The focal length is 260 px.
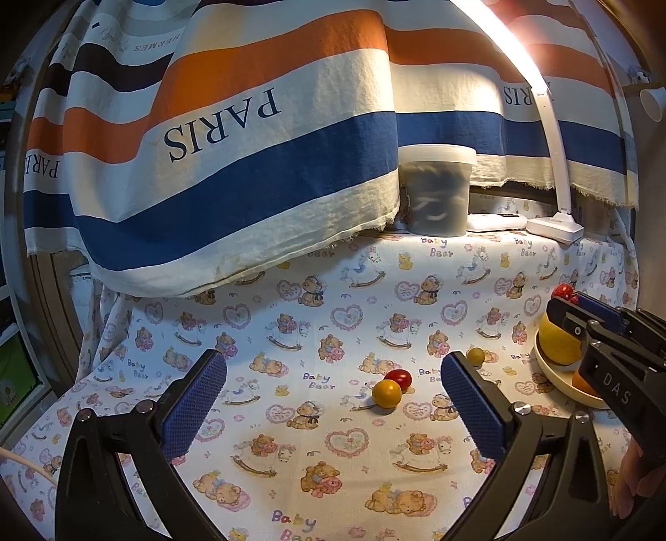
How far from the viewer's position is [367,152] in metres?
0.215

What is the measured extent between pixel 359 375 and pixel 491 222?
0.271m

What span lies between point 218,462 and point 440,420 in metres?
0.199

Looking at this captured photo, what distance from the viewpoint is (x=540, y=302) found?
27.7cm

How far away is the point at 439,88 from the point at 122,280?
0.466 m

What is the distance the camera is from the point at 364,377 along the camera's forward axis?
269 millimetres

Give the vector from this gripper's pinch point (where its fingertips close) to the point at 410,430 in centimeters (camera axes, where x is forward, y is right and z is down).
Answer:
(5.8, 7.0, 10.0)

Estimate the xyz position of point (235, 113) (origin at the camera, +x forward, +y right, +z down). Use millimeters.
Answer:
(205, -97, -165)

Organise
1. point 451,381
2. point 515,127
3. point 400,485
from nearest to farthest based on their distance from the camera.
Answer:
1. point 451,381
2. point 400,485
3. point 515,127

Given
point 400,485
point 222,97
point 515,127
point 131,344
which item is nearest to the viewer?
point 400,485

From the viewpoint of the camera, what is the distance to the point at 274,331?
298 mm

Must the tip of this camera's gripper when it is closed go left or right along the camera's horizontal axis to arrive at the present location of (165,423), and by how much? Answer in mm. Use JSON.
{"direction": "left", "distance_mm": 51}

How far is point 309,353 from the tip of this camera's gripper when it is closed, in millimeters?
177

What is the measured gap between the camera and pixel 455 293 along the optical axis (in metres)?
0.279

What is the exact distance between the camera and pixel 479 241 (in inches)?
10.35

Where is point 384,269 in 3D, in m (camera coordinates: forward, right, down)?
(0.271, 0.057, -0.009)

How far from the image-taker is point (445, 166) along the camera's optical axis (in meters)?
0.244

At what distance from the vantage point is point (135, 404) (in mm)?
217

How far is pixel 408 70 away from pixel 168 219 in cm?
36.1

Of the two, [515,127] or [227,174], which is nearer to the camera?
[227,174]

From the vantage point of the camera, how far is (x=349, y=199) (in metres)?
0.225

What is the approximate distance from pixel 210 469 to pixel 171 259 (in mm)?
202

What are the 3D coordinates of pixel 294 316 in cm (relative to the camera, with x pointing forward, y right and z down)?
(29.5, -4.3, 4.5)

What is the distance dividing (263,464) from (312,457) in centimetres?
4.0

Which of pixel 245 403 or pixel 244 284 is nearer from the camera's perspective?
pixel 245 403

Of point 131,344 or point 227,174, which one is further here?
point 131,344

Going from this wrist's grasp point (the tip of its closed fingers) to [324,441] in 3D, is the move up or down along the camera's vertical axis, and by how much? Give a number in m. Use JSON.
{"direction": "down", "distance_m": 0.105}
